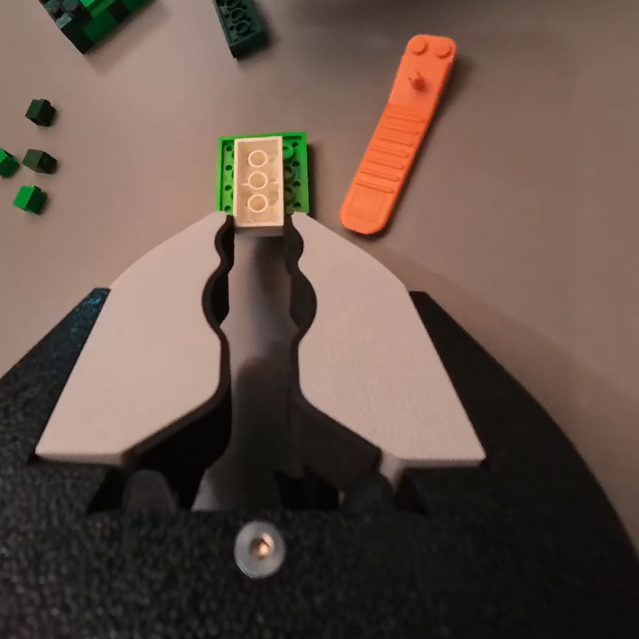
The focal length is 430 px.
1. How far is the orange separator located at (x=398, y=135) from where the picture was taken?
14.2 cm
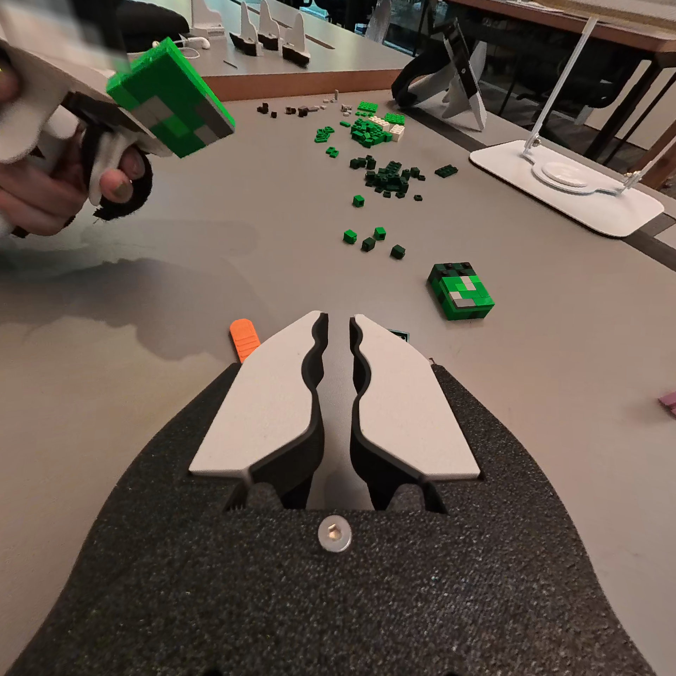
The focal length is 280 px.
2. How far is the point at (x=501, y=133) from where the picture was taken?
48.9 cm
